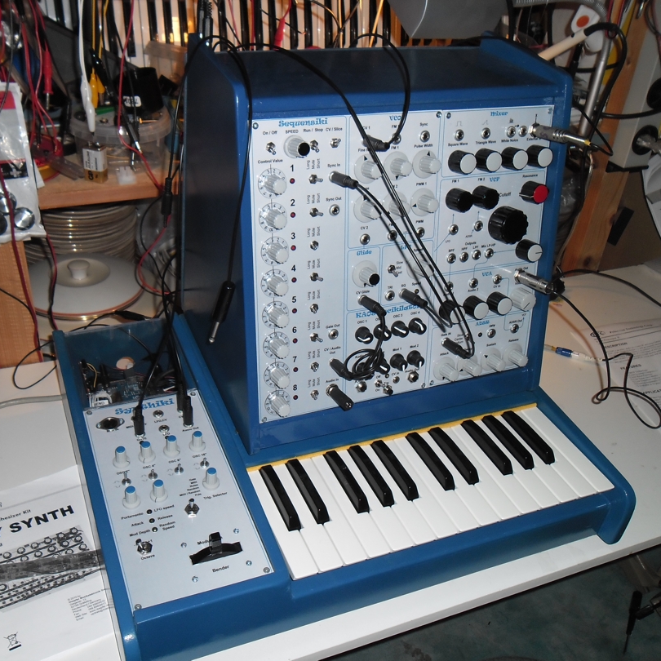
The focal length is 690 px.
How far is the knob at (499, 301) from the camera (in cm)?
73.8
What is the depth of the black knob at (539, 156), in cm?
68.8
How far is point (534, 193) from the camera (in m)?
0.69
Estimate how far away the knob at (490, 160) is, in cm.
66.6
